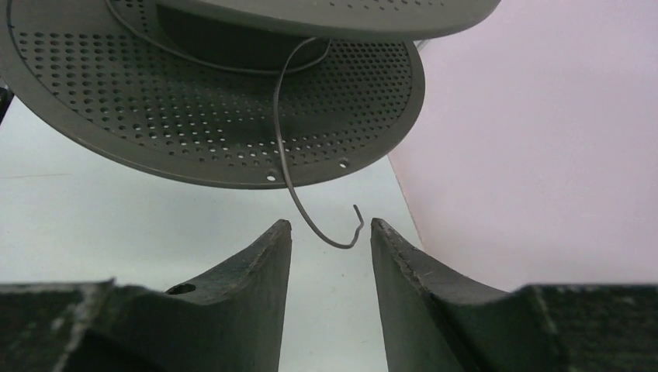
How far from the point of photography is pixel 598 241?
0.51m

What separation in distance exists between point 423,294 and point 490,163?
678 mm

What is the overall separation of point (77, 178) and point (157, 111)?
358mm

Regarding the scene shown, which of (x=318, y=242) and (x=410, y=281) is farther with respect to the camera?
(x=318, y=242)

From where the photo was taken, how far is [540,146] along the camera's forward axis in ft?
1.97

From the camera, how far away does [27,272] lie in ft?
1.03

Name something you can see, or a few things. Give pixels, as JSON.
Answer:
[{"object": "cable", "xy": [282, 156]}]

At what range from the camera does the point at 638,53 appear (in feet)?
1.69

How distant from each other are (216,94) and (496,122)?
67.2 centimetres

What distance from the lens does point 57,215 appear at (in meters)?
0.35

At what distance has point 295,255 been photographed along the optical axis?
51.4 centimetres

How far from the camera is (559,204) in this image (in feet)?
1.84

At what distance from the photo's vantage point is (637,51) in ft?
1.69

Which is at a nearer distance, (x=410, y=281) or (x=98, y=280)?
(x=410, y=281)

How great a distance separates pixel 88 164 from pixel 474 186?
65.9 centimetres

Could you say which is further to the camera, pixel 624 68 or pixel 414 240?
pixel 414 240

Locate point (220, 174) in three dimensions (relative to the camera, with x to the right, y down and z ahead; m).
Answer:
(-0.037, -0.004, 0.112)

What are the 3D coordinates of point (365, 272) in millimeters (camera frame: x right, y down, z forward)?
(58, 148, 580)
